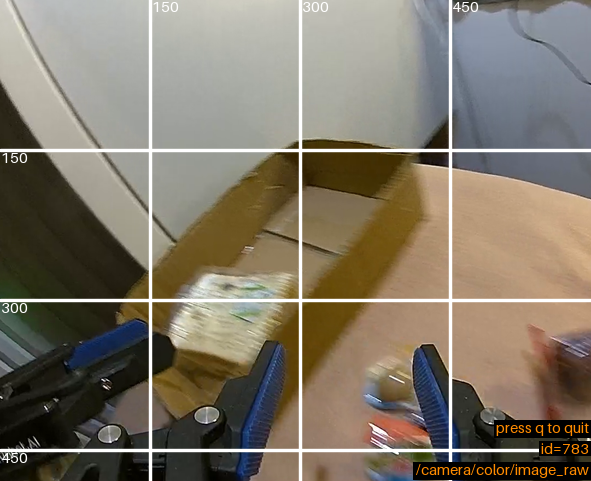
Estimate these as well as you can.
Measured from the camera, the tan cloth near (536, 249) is 20.7 centimetres away.
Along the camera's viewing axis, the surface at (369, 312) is 24.2 centimetres out.
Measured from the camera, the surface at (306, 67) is 38.7 centimetres away.
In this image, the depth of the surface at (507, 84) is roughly 52.3 centimetres.
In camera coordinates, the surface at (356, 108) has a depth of 46.2 centimetres.
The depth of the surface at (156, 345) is 14.2 centimetres.
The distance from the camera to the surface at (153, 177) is 30.0 centimetres.
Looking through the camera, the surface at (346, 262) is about 21.4 centimetres away.
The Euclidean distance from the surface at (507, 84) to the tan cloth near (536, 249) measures 50.7 centimetres.
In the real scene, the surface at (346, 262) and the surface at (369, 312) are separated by 5.3 centimetres, point to point.
